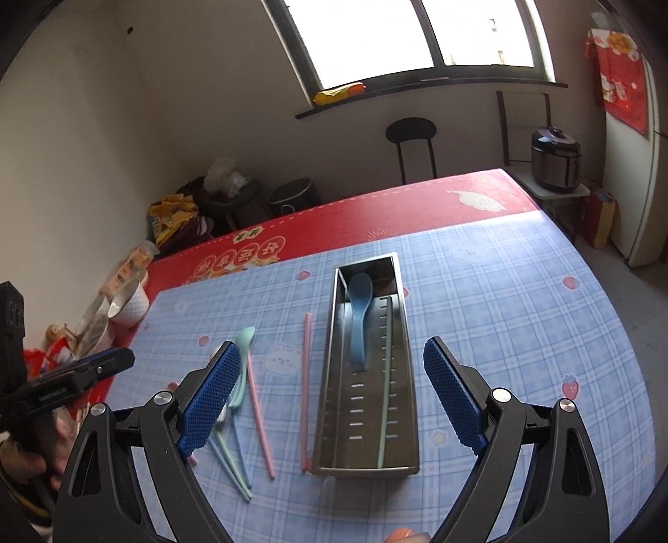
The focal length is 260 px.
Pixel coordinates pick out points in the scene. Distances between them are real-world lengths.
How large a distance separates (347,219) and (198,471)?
0.545 m

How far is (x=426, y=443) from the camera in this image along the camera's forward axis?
0.667 ft

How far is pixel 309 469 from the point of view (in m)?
0.219

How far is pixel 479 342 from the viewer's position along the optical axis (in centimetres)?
25.9

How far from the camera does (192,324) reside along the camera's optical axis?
1.569ft

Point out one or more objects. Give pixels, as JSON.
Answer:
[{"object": "tray", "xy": [404, 418]}, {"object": "rice cooker", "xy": [555, 159]}]

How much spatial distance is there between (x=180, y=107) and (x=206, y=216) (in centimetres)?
71.2

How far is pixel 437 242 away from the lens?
407 mm

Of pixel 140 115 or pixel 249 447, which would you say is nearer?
pixel 249 447

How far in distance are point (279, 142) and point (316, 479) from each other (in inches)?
53.24

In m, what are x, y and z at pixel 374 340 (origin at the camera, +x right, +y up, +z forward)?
(0.058, -0.080, 0.318)

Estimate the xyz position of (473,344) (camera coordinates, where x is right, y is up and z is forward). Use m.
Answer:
(0.169, -0.079, 0.261)

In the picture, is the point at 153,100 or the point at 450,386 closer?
the point at 450,386

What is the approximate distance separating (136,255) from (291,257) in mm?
756

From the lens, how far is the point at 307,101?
40.79 inches

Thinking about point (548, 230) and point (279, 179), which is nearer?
point (548, 230)

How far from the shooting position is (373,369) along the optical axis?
288 mm

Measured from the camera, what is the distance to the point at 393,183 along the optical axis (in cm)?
127.7
